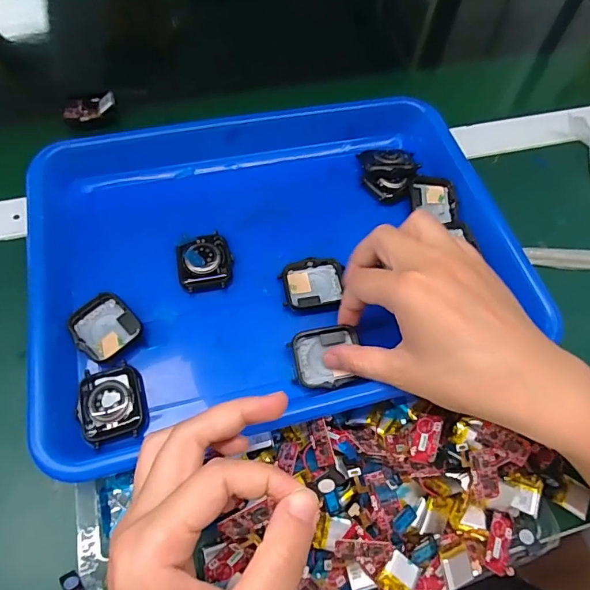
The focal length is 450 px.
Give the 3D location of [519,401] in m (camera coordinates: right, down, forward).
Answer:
(0.105, 0.050, 0.209)

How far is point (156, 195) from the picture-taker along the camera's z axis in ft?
1.14

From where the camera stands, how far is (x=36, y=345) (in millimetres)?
263

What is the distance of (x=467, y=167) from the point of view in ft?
1.17

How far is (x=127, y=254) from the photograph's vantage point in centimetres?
31.4

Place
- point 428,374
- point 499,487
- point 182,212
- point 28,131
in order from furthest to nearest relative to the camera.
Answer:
point 28,131 → point 182,212 → point 499,487 → point 428,374

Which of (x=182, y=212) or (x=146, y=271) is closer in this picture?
(x=146, y=271)

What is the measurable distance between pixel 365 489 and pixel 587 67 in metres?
1.11

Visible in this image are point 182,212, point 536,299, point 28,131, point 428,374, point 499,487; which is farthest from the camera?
point 28,131

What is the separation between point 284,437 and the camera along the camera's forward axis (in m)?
0.27

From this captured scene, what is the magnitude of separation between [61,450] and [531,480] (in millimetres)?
266

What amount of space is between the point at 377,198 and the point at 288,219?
7.3cm

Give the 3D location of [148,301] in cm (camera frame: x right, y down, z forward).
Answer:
(-9.7, 0.4, 29.8)

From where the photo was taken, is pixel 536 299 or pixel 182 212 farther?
pixel 182 212

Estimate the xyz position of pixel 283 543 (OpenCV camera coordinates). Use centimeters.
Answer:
(-0.4, 9.1, 16.5)

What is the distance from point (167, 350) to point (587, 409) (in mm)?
236

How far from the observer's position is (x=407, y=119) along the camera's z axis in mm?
387

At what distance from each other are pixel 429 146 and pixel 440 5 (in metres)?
1.54

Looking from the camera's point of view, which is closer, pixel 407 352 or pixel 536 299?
pixel 407 352

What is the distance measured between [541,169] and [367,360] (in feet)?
0.91

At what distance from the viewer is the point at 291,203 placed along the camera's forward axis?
352 mm

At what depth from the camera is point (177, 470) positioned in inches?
7.43

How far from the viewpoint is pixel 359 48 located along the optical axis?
198.9 cm
